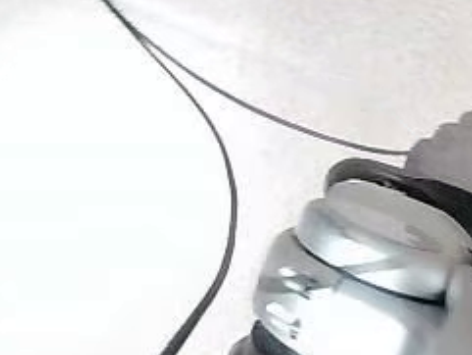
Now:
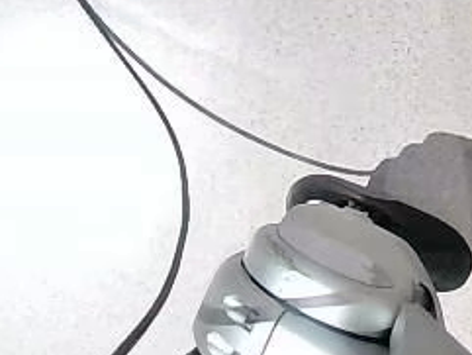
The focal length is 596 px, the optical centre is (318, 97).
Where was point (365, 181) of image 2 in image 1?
[401, 161]
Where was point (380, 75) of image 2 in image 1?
[407, 56]
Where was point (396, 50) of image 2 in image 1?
[421, 29]
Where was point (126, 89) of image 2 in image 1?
[160, 86]
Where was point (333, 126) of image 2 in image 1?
[363, 110]
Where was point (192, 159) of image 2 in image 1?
[232, 146]
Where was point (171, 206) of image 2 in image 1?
[210, 200]
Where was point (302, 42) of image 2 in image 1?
[326, 29]
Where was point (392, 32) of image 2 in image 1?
[415, 12]
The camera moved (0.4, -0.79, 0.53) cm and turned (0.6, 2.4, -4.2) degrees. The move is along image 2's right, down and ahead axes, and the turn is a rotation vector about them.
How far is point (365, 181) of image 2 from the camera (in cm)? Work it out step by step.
Match in image 1: (401, 161)
Lens distortion: small
With the camera's turn undone = (401, 161) rotated by (-0.6, -2.4, 4.2) degrees = (371, 172)
Shift in y = 172 − 181 = -9 px, too small to triangulate
Depth by eye ≈ 64.6 cm
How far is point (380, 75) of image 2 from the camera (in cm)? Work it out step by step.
Match in image 1: (407, 56)
Lens distortion: small
With the camera's turn undone = (407, 56) rotated by (-0.6, -2.4, 4.2) degrees = (384, 68)
Shift in y = 68 − 75 = -7 px, too small to triangulate
Depth by eye ≈ 65.3 cm
